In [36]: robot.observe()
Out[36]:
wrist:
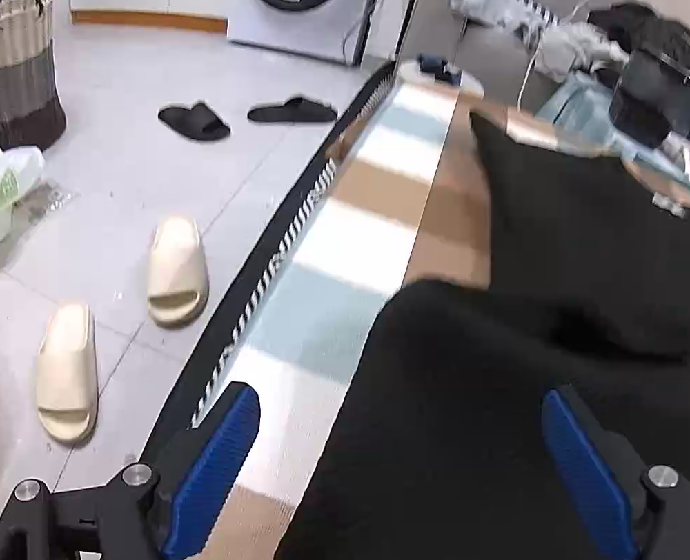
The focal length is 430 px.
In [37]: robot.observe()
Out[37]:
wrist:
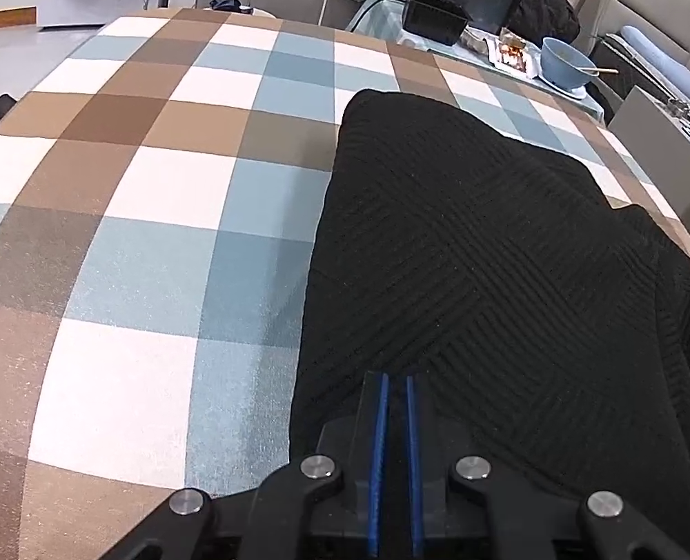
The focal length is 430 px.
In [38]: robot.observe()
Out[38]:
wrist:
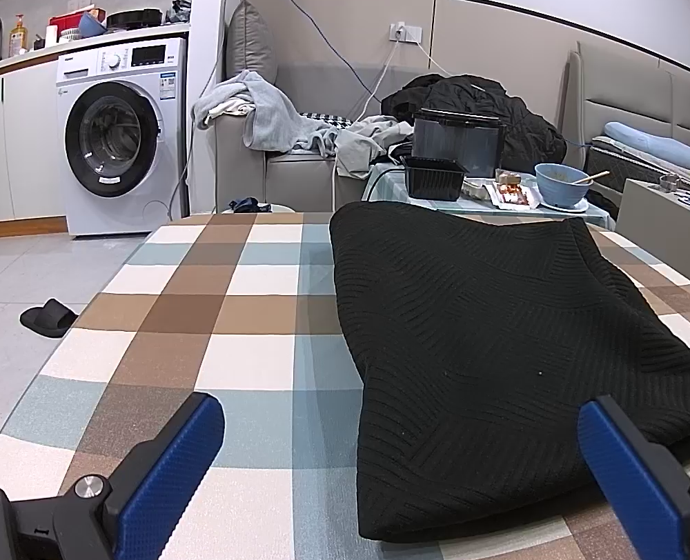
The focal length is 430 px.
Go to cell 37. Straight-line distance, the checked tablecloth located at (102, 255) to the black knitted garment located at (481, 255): 179 mm.
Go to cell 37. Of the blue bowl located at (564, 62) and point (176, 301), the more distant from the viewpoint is the blue bowl located at (564, 62).
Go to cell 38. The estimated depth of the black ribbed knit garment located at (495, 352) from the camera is 266 mm.
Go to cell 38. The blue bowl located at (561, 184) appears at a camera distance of 1021 mm.
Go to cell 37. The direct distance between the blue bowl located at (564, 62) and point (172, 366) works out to 1108 mm.
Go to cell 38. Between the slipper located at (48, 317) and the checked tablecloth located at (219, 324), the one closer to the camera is the checked tablecloth.
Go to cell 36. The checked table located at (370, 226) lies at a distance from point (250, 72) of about 1544 mm.
